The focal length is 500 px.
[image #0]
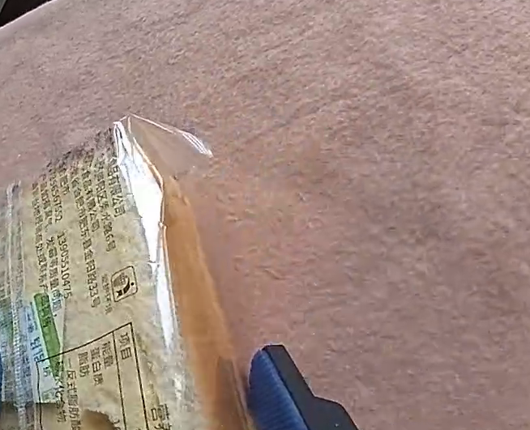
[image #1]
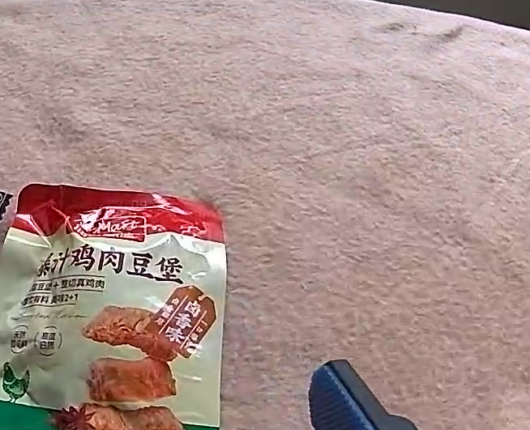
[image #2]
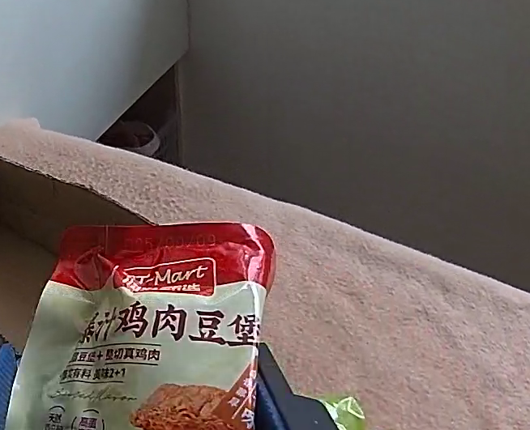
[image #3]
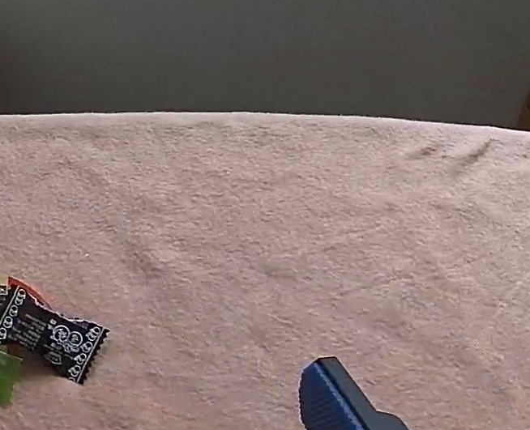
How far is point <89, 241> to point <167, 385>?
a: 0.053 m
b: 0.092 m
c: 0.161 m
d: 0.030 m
b: 0.092 m
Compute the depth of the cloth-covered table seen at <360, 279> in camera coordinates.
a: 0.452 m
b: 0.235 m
b: 0.235 m
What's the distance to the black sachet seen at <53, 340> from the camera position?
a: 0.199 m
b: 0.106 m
a: 0.199 m
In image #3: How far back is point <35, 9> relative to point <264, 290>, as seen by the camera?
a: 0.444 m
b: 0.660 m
a: 0.444 m
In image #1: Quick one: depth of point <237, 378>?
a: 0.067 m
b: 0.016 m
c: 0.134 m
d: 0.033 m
c: 0.134 m
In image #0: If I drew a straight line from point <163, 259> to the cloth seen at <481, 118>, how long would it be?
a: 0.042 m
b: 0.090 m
b: 0.090 m
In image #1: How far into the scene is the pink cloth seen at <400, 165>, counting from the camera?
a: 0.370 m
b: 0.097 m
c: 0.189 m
c: 0.189 m
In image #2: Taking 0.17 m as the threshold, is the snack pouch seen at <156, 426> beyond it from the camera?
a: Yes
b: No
b: No
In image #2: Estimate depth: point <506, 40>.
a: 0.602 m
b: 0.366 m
a: 0.602 m
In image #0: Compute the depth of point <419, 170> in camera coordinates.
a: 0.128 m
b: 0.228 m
a: 0.128 m
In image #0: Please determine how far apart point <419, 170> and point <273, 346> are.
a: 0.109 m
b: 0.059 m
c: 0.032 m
b: 0.059 m
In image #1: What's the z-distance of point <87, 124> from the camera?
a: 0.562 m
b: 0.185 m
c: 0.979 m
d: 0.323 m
b: 0.185 m
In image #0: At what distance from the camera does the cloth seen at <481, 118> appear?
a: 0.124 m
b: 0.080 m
a: 0.124 m
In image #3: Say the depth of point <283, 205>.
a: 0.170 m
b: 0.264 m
b: 0.264 m
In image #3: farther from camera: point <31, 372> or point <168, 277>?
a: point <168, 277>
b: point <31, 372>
a: point <168, 277>
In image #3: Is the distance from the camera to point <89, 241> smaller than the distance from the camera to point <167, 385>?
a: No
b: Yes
a: No
